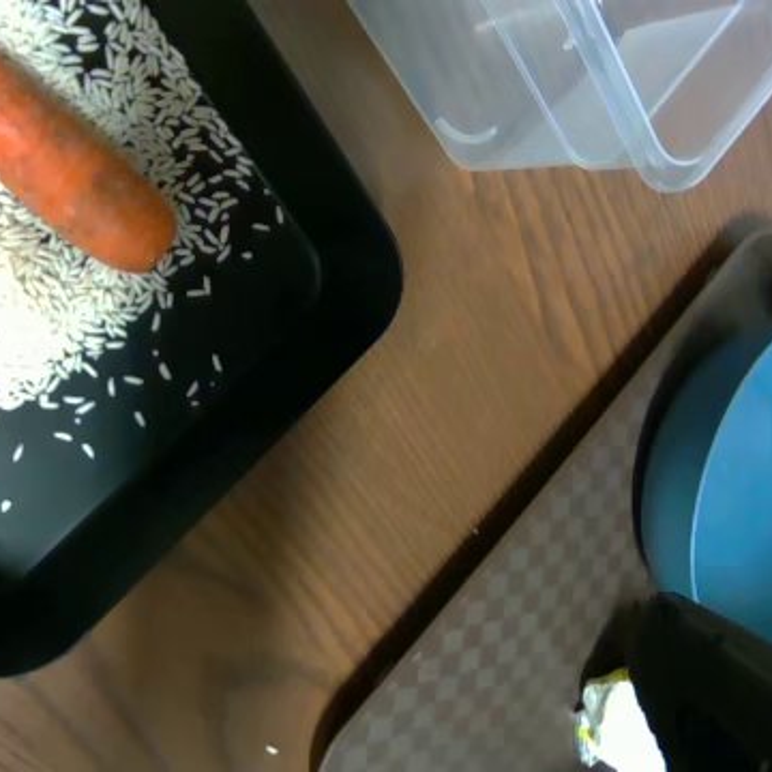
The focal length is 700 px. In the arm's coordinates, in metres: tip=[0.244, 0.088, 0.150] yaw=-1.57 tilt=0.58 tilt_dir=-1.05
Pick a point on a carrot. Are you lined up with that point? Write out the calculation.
Carrot: at (48, 157)
Where the gripper would land: (66, 412)
Offset right in the picture: about -0.007 m
Offset up in the picture: about 0.077 m
Picture right, in the arm's axes = (cos(yaw), sin(yaw)) = (cos(-1.57), sin(-1.57)) = (0.001, -1.000)
Picture up, in the arm's axes = (-sin(yaw), cos(yaw)) = (1.000, 0.001)
Move = offset right * picture right + offset up * picture up = -0.007 * (0.001, -1.000) + 0.077 * (1.000, 0.001) = (0.077, 0.007) m
Goal = tip + move = (0.244, 0.088) + (0.077, 0.007) = (0.321, 0.095) m
Length of the move = sqrt(0.077^2 + 0.007^2) = 0.077 m
Lined up (within 0.02 m)? 0.077 >= 0.02, so no
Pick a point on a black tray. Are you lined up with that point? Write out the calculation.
Black tray: at (43, 569)
Where the gripper would land: (66, 412)
Offset right in the picture: about -0.011 m
Offset up in the picture: about -0.052 m
Picture right, in the arm's axes = (cos(yaw), sin(yaw)) = (cos(-1.57), sin(-1.57)) = (0.001, -1.000)
Picture up, in the arm's axes = (-sin(yaw), cos(yaw)) = (1.000, 0.001)
Move = offset right * picture right + offset up * picture up = -0.011 * (0.001, -1.000) + (-0.052) * (1.000, 0.001) = (-0.052, 0.011) m
Goal = tip + move = (0.244, 0.088) + (-0.052, 0.011) = (0.192, 0.099) m
Length of the move = sqrt((-0.052)^2 + 0.011^2) = 0.053 m
Lined up (within 0.02 m)? 0.053 >= 0.02, so no
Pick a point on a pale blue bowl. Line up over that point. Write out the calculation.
Pale blue bowl: at (766, 483)
Where the gripper would land: (66, 412)
Offset right in the picture: about 0.413 m
Offset up in the picture: about -0.083 m
Picture right, in the arm's axes = (cos(yaw), sin(yaw)) = (cos(-1.57), sin(-1.57)) = (0.001, -1.000)
Picture up, in the arm's axes = (-sin(yaw), cos(yaw)) = (1.000, 0.001)
Move = offset right * picture right + offset up * picture up = 0.413 * (0.001, -1.000) + (-0.083) * (1.000, 0.001) = (-0.083, -0.413) m
Goal = tip + move = (0.244, 0.088) + (-0.083, -0.413) = (0.161, -0.325) m
Length of the move = sqrt((-0.083)^2 + (-0.413)^2) = 0.421 m
Lined up to begin with (within 0.02 m)? 0.421 >= 0.02, so no
